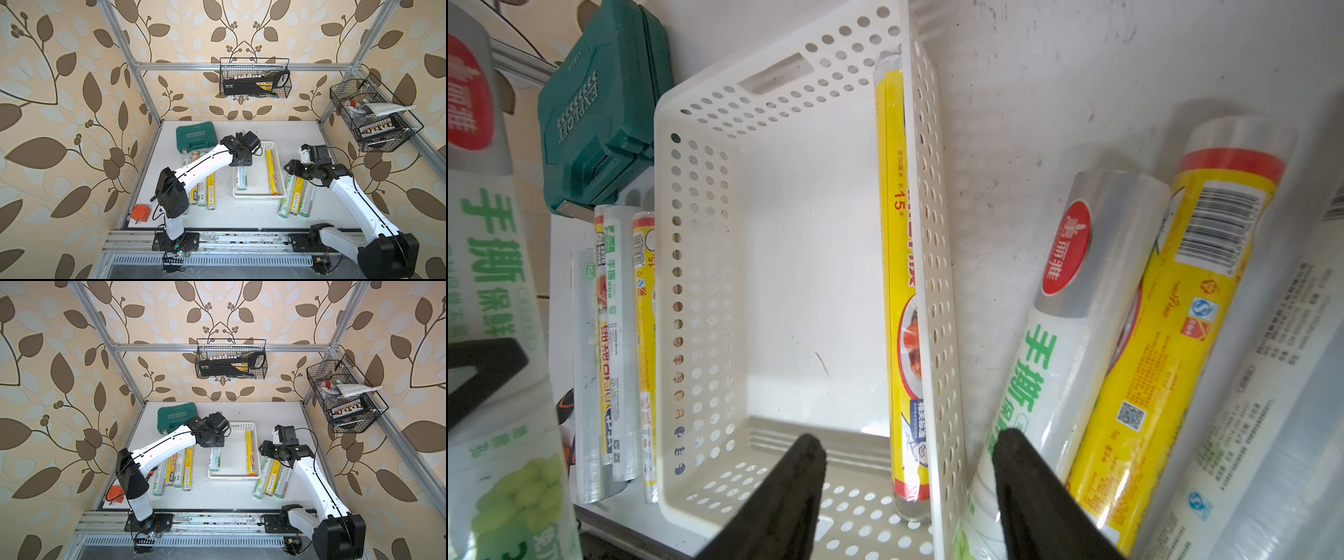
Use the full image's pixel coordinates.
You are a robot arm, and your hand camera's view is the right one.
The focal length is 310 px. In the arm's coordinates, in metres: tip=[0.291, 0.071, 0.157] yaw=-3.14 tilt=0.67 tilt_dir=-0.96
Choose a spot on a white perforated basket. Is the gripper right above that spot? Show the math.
White perforated basket: pixel (787, 73)
Where the gripper would land: (983, 363)
Offset right in the image ≈ -0.150 m
Offset up in the image ≈ 0.217 m
Image right, in the arm's axes = (cos(yaw), sin(yaw)) = (cos(-3.14), sin(-3.14)) = (-1.000, -0.002)
Image up, in the arm's axes = (-sin(yaw), cos(yaw)) = (0.002, -1.000)
Move = offset right × image right + offset up × image up = -0.150 × (-1.000, -0.002) + 0.217 × (0.002, -1.000) = (0.150, -0.217) m
New position = tip + move = (0.291, 0.071) + (0.150, -0.217) = (0.441, -0.146) m
Distance to move = √(0.150² + (-0.217)²) = 0.264 m
Lined up (within 0.02 m)? 0.264 ≥ 0.02, so no
